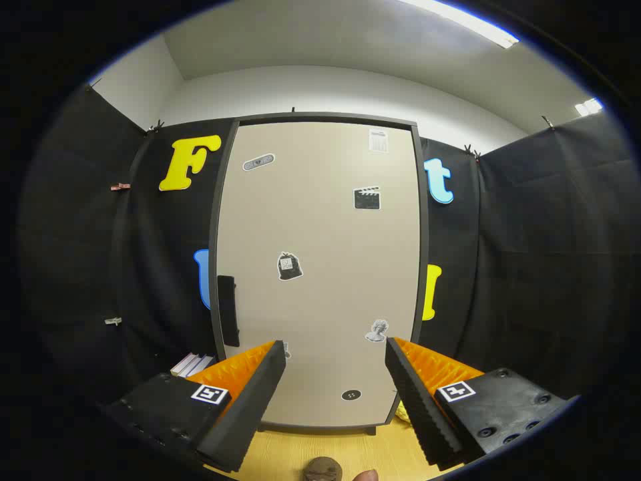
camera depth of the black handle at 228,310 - 35.1 centimetres.
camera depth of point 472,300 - 93.4 centimetres.
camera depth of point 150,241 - 76.0 centimetres.
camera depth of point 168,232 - 79.1 centimetres.
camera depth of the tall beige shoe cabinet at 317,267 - 35.7 centimetres.
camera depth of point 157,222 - 78.3 centimetres.
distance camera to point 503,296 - 73.3 centimetres.
